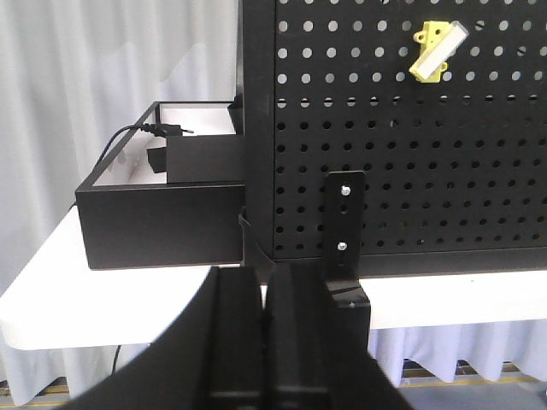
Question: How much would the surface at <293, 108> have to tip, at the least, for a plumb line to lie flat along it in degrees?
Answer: about 7°

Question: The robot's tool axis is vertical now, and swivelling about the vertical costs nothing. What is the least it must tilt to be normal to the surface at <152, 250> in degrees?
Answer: about 85°

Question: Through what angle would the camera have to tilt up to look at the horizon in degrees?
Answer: about 30°

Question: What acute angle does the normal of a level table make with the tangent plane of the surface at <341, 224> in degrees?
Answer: about 7°

